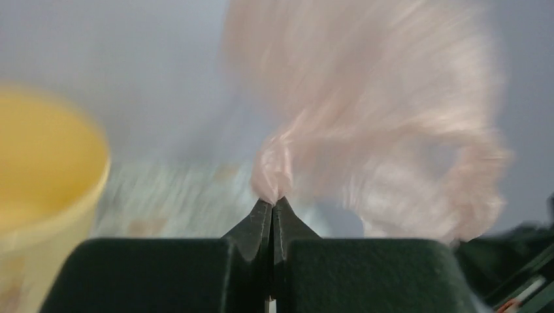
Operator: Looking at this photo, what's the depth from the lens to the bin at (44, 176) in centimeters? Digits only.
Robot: 44.5
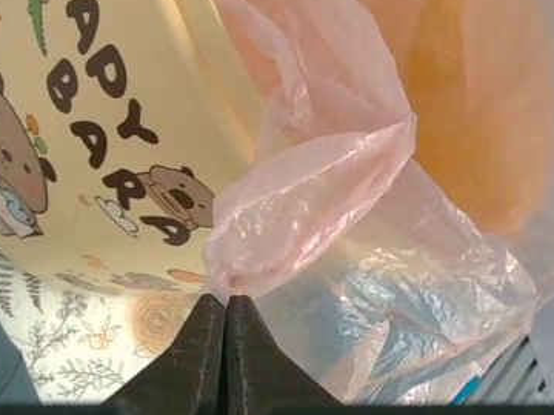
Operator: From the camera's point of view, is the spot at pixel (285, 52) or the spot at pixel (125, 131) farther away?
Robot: spot at pixel (125, 131)
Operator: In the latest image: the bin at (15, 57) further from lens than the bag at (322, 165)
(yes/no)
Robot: yes
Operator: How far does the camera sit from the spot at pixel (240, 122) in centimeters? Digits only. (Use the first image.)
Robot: 78.8
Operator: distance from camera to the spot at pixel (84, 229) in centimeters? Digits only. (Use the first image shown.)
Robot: 36.7
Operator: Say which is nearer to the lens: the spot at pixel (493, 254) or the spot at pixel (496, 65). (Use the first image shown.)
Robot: spot at pixel (493, 254)
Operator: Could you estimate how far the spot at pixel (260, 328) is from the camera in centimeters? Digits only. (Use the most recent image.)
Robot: 11.9
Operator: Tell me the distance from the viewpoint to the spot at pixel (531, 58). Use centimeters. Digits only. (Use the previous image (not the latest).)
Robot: 53.2
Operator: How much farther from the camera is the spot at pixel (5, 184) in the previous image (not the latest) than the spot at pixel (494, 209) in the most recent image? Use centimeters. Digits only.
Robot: 21.8
